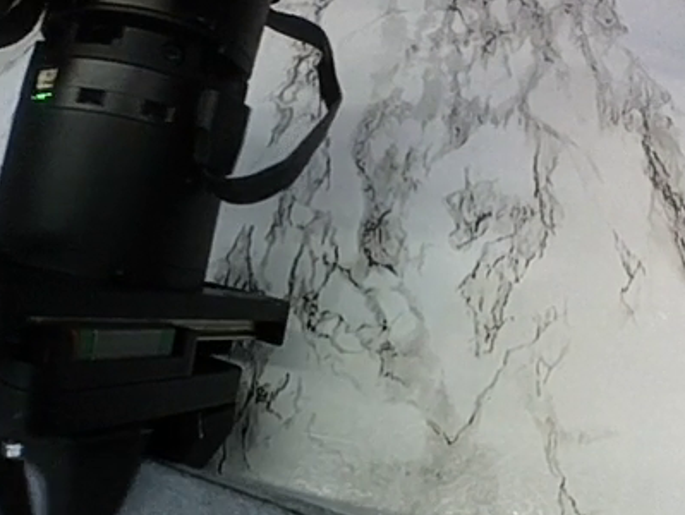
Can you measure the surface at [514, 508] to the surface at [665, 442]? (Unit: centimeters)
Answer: Between the surface at [514, 508] and the surface at [665, 442], the distance is 5.9 centimeters.
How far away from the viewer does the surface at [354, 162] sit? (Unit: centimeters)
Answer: The range from the camera to the surface at [354, 162] is 23.3 centimeters.
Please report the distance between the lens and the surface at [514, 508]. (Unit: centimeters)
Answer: The surface at [514, 508] is at a depth of 16.8 centimeters.
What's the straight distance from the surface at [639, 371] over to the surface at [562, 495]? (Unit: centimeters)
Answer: distance from the surface at [639, 371] to the surface at [562, 495] is roughly 5.2 centimeters
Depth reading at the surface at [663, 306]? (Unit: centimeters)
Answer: Judging by eye, the surface at [663, 306] is 19.1 centimeters from the camera.
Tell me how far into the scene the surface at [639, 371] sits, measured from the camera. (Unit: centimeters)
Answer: Along the camera's viewing axis, the surface at [639, 371] is 18.2 centimeters out.
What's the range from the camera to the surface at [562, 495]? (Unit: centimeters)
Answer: The surface at [562, 495] has a depth from the camera of 16.8 centimeters.
